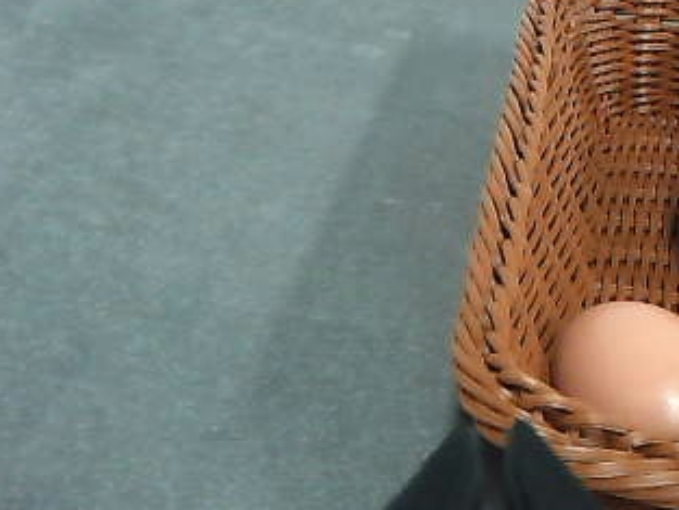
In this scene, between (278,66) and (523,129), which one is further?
(278,66)

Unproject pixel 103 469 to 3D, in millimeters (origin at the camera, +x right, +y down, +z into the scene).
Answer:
(-60, 55, 270)

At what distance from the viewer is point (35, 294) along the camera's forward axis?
0.33 metres

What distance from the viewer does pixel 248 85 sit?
44.9 centimetres

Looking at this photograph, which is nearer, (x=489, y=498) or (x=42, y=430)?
(x=489, y=498)

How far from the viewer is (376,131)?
420mm

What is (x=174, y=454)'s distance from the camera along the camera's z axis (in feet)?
0.90

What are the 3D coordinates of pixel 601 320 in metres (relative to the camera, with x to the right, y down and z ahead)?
(0.068, 0.017, 0.252)

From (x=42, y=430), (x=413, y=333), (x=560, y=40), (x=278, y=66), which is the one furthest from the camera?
(x=278, y=66)

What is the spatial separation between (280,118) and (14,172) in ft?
0.34

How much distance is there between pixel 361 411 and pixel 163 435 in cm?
5.4

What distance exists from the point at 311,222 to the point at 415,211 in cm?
3.9

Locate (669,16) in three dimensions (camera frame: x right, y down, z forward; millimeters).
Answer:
(142, -104, 410)

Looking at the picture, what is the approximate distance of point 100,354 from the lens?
0.31 metres

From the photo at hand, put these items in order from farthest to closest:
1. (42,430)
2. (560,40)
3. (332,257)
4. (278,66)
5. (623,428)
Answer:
(278,66), (560,40), (332,257), (42,430), (623,428)

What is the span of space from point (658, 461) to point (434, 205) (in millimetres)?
186

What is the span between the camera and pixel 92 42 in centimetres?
47.8

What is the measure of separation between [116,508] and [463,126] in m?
0.23

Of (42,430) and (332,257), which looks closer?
(42,430)

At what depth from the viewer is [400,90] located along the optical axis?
45.3 centimetres

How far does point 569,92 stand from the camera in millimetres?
371

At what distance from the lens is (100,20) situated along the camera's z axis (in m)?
0.50

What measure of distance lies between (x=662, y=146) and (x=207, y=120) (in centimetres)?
19.1
